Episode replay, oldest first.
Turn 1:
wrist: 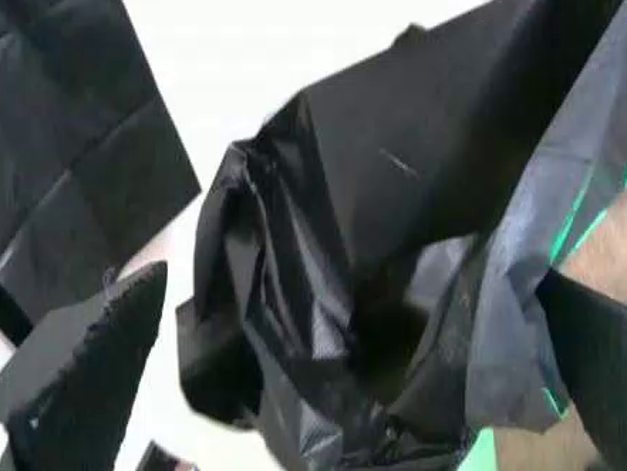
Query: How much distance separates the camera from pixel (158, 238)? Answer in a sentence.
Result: From the look of it, pixel (158, 238) is 624mm from the camera.
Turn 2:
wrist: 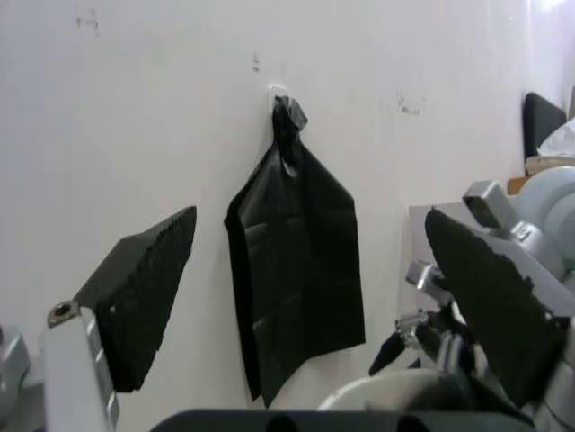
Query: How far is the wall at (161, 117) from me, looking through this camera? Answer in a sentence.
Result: From where the picture was taken, the wall at (161, 117) is about 453mm away.
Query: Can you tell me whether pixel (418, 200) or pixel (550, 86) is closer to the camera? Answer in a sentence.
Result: Weighing pixel (418, 200) against pixel (550, 86) for camera distance, the nearer is pixel (418, 200).
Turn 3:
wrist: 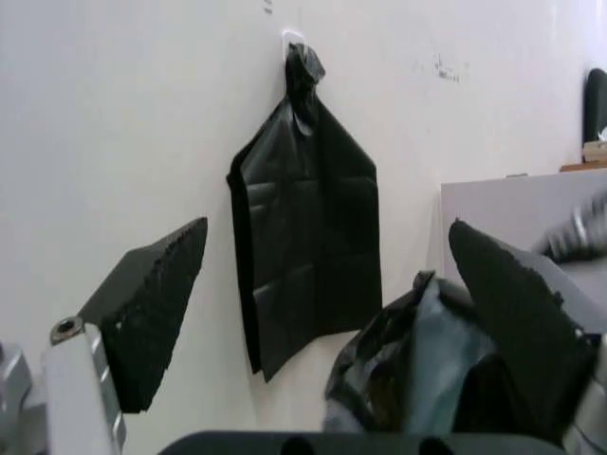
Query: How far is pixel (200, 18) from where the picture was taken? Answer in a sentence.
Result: From the viewpoint of this photo, pixel (200, 18) is 464mm away.
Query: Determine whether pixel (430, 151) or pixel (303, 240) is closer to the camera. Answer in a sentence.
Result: Of pixel (430, 151) and pixel (303, 240), the camera is closer to pixel (303, 240).
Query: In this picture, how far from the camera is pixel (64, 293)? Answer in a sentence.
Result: The distance between the lens and pixel (64, 293) is 363mm.
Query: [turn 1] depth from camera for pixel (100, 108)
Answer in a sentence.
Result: The estimated depth of pixel (100, 108) from the camera is 557mm.
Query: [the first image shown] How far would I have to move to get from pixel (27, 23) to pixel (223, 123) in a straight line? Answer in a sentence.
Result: The actual distance between pixel (27, 23) and pixel (223, 123) is close to 323mm.
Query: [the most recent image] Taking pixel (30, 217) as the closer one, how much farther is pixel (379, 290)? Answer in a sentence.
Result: From the camera, pixel (379, 290) is more distant than pixel (30, 217) by 280mm.
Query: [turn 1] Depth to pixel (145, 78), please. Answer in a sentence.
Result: Along the camera's viewing axis, pixel (145, 78) is 599mm out.
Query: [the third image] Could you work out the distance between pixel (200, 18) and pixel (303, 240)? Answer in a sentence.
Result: The vector from pixel (200, 18) to pixel (303, 240) has a length of 312mm.
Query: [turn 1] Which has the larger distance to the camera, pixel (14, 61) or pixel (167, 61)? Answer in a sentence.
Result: Ranking pixel (14, 61) and pixel (167, 61) by depth, the farther comes out as pixel (167, 61).
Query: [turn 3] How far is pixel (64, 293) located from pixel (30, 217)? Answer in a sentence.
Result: Measured point to point, pixel (64, 293) and pixel (30, 217) are 74mm apart.
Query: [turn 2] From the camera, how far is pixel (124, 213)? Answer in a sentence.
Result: The distance from the camera to pixel (124, 213) comes out to 414mm.
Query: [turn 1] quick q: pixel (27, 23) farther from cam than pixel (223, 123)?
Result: No.
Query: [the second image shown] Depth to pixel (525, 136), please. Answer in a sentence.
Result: Seen from the camera, pixel (525, 136) lies at a depth of 1643mm.
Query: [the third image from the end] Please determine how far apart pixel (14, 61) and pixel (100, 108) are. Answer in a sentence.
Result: The distance separating pixel (14, 61) and pixel (100, 108) is roughly 95mm.
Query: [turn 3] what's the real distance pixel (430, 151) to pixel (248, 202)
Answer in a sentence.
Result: Measured point to point, pixel (430, 151) and pixel (248, 202) are 547mm apart.
